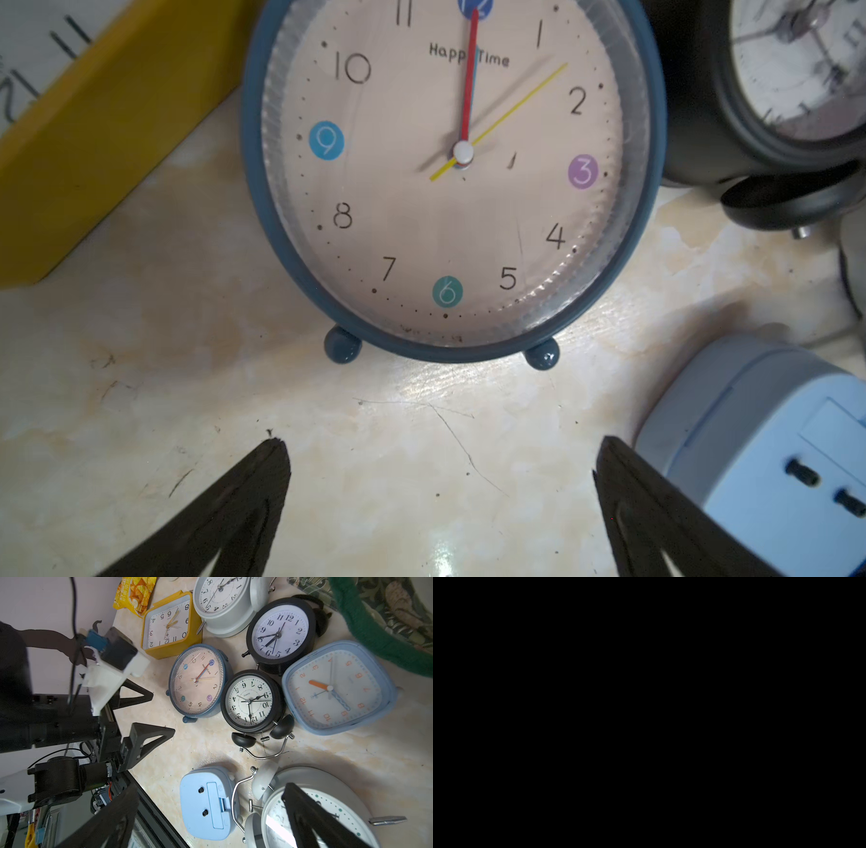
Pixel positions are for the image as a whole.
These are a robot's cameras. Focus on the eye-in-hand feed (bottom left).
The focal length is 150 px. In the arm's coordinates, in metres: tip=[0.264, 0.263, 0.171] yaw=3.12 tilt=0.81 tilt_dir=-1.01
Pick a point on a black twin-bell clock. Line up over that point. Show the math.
Black twin-bell clock: pixel (252, 701)
Where the gripper would land: (259, 765)
Offset right in the picture ≈ -0.005 m
Offset up in the picture ≈ 0.080 m
Picture right, in the arm's axes = (cos(yaw), sin(yaw)) = (cos(3.12), sin(3.12)) = (-1.000, 0.022)
Picture up, in the arm's axes = (-sin(yaw), cos(yaw)) = (-0.022, -1.000)
Move = offset right · picture right + offset up · picture up = -0.005 · (-1.000, 0.022) + 0.080 · (-0.022, -1.000) = (0.003, -0.080) m
New position = tip + move = (0.264, 0.263) + (0.003, -0.080) = (0.267, 0.183) m
Length of the move = √(0.003² + (-0.080)²) = 0.080 m
Lined up already (within 0.02 m)? 0.080 ≥ 0.02, so no
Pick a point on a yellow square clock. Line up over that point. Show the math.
Yellow square clock: pixel (168, 624)
Where the gripper would land: (259, 765)
Offset right in the picture ≈ -0.187 m
Offset up in the picture ≈ 0.269 m
Picture right, in the arm's axes = (cos(yaw), sin(yaw)) = (cos(3.12), sin(3.12)) = (-1.000, 0.022)
Picture up, in the arm's axes = (-sin(yaw), cos(yaw)) = (-0.022, -1.000)
Move = offset right · picture right + offset up · picture up = -0.187 · (-1.000, 0.022) + 0.269 · (-0.022, -1.000) = (0.181, -0.273) m
New position = tip + move = (0.264, 0.263) + (0.181, -0.273) = (0.445, -0.010) m
Length of the move = √(0.181² + (-0.273)²) = 0.328 m
Lined up already (within 0.02 m)? 0.328 ≥ 0.02, so no
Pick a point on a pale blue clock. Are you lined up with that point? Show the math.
Pale blue clock: pixel (206, 802)
Where the gripper would land: (259, 765)
Offset right in the picture ≈ -0.083 m
Offset up in the picture ≈ -0.057 m
Picture right, in the arm's axes = (cos(yaw), sin(yaw)) = (cos(3.12), sin(3.12)) = (-1.000, 0.022)
Picture up, in the arm's axes = (-sin(yaw), cos(yaw)) = (-0.022, -1.000)
Move = offset right · picture right + offset up · picture up = -0.083 · (-1.000, 0.022) + (-0.057) · (-0.022, -1.000) = (0.084, 0.055) m
New position = tip + move = (0.264, 0.263) + (0.084, 0.055) = (0.348, 0.318) m
Length of the move = √(0.084² + 0.055²) = 0.100 m
Lined up (within 0.02 m)? 0.100 ≥ 0.02, so no
